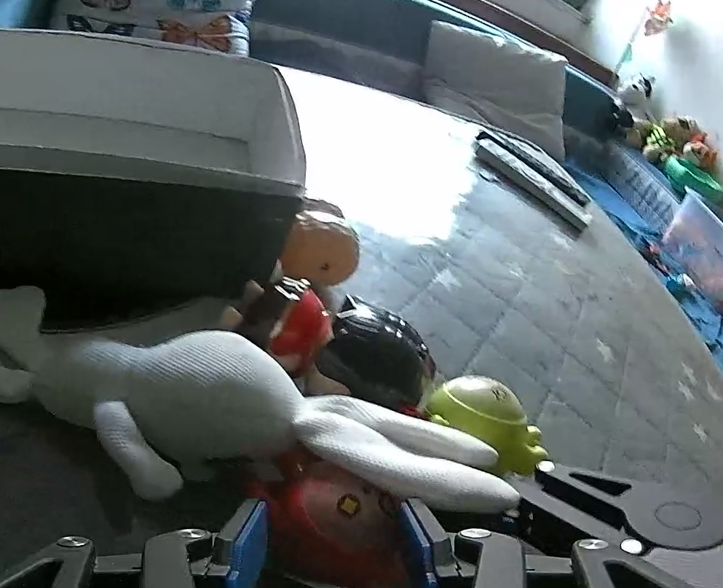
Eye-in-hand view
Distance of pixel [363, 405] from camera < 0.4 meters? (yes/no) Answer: Yes.
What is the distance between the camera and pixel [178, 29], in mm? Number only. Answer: 1342
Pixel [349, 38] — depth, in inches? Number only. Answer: 69.6
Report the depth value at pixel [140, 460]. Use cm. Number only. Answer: 15.7
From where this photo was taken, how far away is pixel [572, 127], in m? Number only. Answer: 2.095
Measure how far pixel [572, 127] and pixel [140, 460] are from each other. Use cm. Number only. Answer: 229.8
